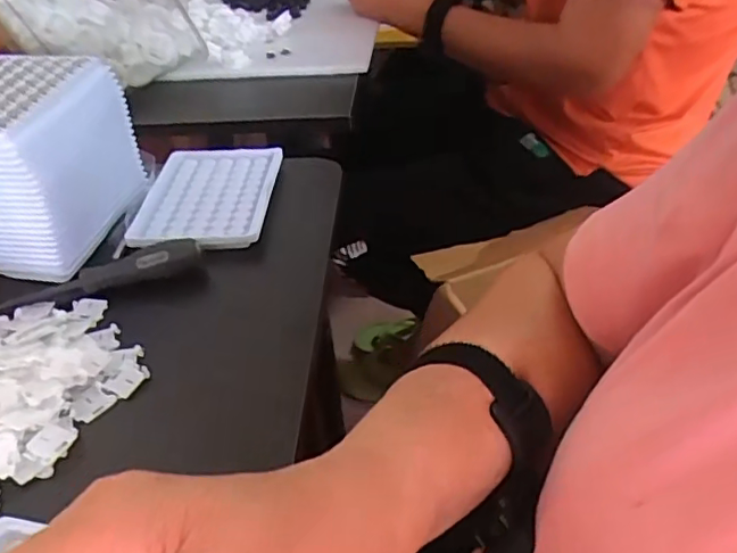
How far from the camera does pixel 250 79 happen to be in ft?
2.283

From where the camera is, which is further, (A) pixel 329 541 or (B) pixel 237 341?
(B) pixel 237 341

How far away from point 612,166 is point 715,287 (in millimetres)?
668

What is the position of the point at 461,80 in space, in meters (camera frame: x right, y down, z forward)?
(0.126, -0.267, 0.866)

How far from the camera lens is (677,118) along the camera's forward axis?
0.825 m

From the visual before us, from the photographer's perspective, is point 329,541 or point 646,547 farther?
point 646,547

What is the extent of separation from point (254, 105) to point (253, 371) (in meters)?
0.377

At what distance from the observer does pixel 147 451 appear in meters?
0.352

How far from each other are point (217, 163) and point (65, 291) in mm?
177

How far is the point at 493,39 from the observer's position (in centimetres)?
68.1

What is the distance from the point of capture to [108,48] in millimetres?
615

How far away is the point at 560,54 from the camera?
0.685 m

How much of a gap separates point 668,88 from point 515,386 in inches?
25.59

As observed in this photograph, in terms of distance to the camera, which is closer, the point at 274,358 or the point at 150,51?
the point at 274,358

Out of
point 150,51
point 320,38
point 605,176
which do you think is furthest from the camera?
point 605,176

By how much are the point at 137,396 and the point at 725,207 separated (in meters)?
0.305

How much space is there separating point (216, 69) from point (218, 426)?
46.4 centimetres

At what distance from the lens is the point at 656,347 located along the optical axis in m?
0.237

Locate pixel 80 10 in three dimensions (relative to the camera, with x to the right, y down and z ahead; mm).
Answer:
(-268, -247, 588)

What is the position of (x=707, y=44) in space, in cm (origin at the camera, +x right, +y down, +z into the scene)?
(40.5, -27.6, 76.4)

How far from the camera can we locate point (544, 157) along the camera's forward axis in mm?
837

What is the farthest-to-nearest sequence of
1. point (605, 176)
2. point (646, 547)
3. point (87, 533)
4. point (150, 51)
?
1. point (605, 176)
2. point (150, 51)
3. point (646, 547)
4. point (87, 533)

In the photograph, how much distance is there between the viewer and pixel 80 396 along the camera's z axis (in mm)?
358
